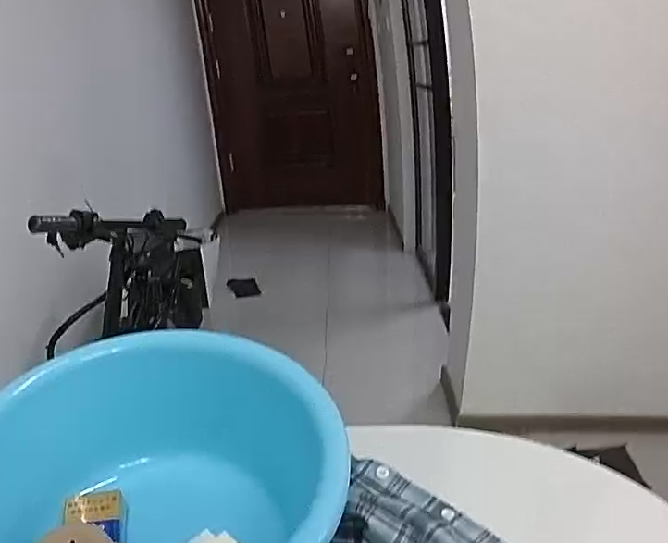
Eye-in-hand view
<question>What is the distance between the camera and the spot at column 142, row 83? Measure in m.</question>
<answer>Approximately 2.56 meters.</answer>
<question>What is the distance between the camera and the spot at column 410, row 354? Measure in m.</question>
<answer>Approximately 2.25 meters.</answer>
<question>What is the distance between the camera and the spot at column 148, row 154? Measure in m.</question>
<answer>Approximately 2.62 meters.</answer>
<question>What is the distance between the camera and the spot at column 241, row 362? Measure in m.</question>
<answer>Approximately 0.45 meters.</answer>
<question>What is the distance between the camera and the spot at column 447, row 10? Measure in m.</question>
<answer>Approximately 1.55 meters.</answer>
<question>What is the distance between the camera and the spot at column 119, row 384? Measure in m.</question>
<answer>Approximately 0.47 meters.</answer>
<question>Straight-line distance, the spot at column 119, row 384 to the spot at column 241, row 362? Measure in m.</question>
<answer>Somewhere around 0.12 meters.</answer>
